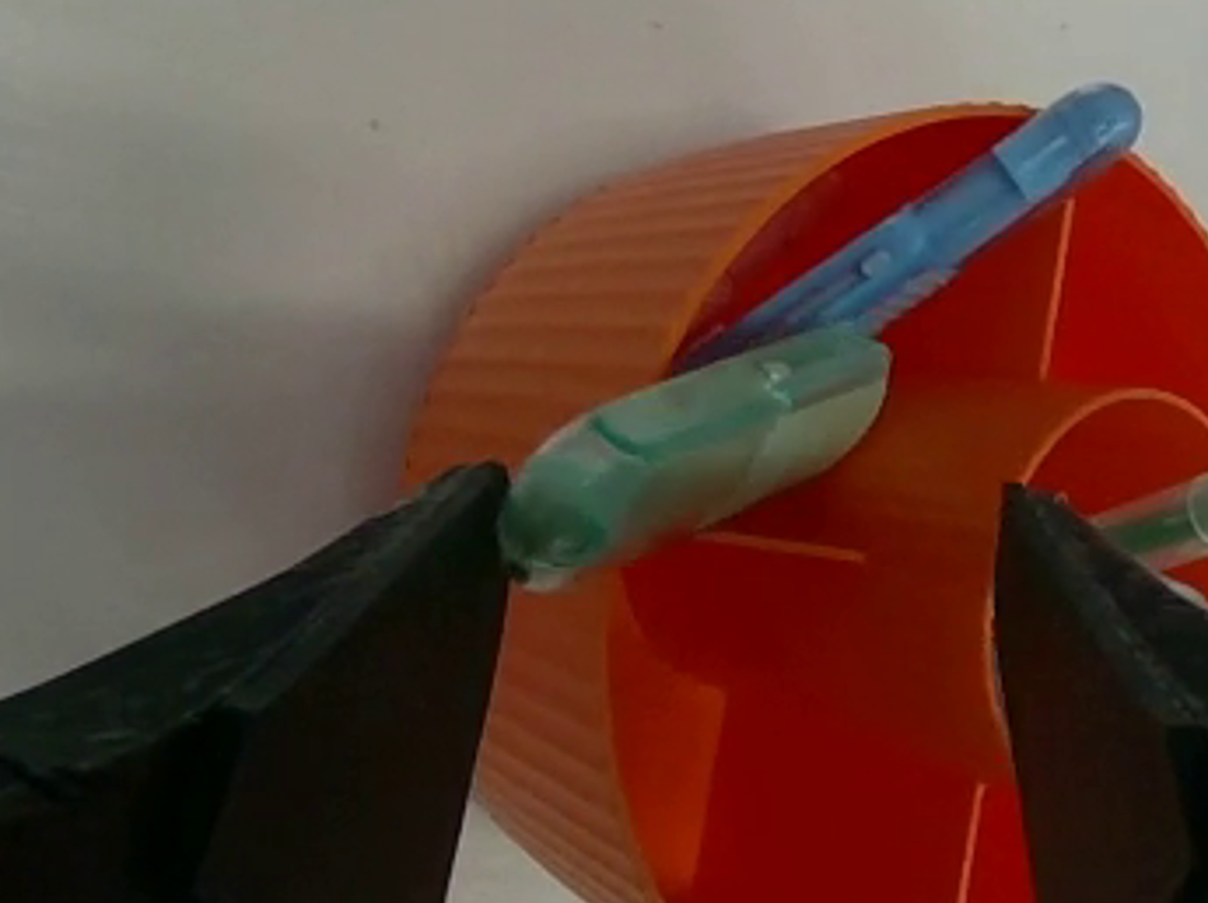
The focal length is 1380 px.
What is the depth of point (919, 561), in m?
0.19
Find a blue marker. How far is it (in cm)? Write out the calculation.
Pixel: (905, 257)
Endpoints: (896, 212), (944, 282)
Size in pixels = sqrt((944 - 896)**2 + (282 - 212)**2) = 85 px
Actual size ~ 1.3 cm
Distance from the camera = focal length * actual size / size in pixels = 1380 * 1.3 / 85 = 21.1 cm
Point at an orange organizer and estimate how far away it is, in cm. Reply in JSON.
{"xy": [747, 747], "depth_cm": 25.9}
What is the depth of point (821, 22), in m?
0.31
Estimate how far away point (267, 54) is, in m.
0.24
